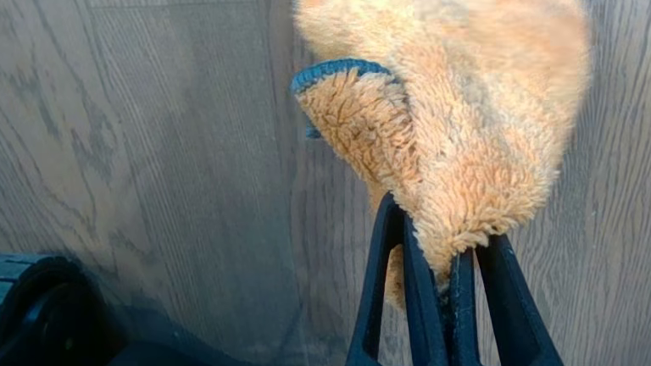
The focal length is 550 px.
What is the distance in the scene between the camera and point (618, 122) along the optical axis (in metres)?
0.390

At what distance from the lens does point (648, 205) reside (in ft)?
1.356

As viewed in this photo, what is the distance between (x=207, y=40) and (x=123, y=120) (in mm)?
100

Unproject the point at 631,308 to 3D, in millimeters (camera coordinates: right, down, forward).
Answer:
(273, 113, 455)

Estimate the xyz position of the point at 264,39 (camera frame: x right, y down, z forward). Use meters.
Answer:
(-0.043, -0.103, 0.411)

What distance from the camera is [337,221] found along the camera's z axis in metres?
0.464

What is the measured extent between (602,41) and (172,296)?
42.5 centimetres

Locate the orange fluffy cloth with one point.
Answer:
(455, 80)

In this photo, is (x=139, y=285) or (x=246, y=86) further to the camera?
(x=139, y=285)

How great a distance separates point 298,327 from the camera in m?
0.517

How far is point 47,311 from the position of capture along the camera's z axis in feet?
1.545

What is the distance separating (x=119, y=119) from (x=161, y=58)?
65 millimetres

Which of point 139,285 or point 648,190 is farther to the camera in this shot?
point 139,285

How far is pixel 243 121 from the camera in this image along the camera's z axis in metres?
0.440

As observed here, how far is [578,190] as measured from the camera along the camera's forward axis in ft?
1.369

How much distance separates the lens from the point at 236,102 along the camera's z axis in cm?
43.4

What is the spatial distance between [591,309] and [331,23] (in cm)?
40.6
